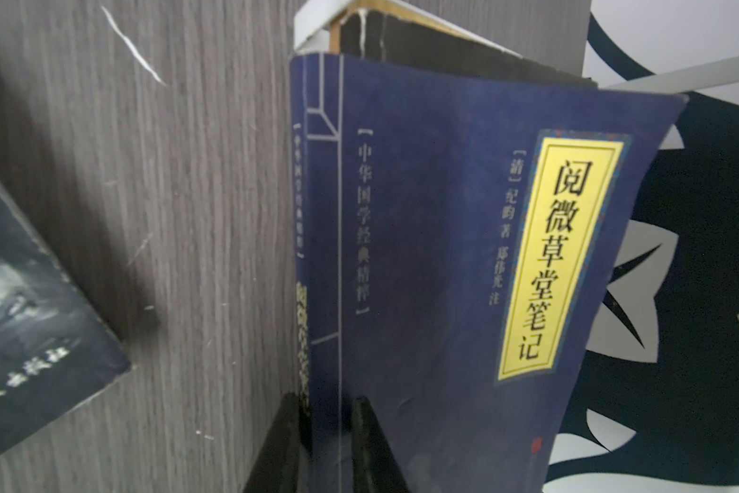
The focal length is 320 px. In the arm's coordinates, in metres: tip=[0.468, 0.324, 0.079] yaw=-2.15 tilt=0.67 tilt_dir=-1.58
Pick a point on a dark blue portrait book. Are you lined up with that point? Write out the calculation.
Dark blue portrait book: at (464, 184)
Where the gripper would land if it went straight down: (331, 413)
Offset right in the image ≈ 0.045 m
Offset up in the image ≈ 0.061 m
Image right, in the arm's axes = (cos(yaw), sin(yaw)) = (cos(-2.15), sin(-2.15)) = (-0.547, -0.837)
Image up, in the arm's axes = (-sin(yaw), cos(yaw)) = (0.837, -0.547)
Move = offset right × image right + offset up × image up = 0.045 × (-0.547, -0.837) + 0.061 × (0.837, -0.547) = (0.026, -0.071) m
Target = tip + move = (0.468, 0.324) + (0.026, -0.071) = (0.494, 0.253) m
Distance to move = √(0.026² + (-0.071)²) = 0.076 m
Lined up (within 0.02 m)? 0.076 ≥ 0.02, so no
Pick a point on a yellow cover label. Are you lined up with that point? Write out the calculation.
Yellow cover label: at (574, 170)
Where the gripper would land if it went straight down: (331, 413)
Offset right in the image ≈ 0.090 m
Offset up in the image ≈ 0.067 m
Image right, in the arm's axes = (cos(yaw), sin(yaw)) = (cos(-2.15), sin(-2.15)) = (-0.547, -0.837)
Image up, in the arm's axes = (-sin(yaw), cos(yaw)) = (0.837, -0.547)
Move = offset right × image right + offset up × image up = 0.090 × (-0.547, -0.837) + 0.067 × (0.837, -0.547) = (0.007, -0.112) m
Target = tip + move = (0.468, 0.324) + (0.007, -0.112) = (0.475, 0.212) m
Distance to move = √(0.007² + (-0.112)²) = 0.112 m
Lined up (within 0.02 m)? 0.112 ≥ 0.02, so no
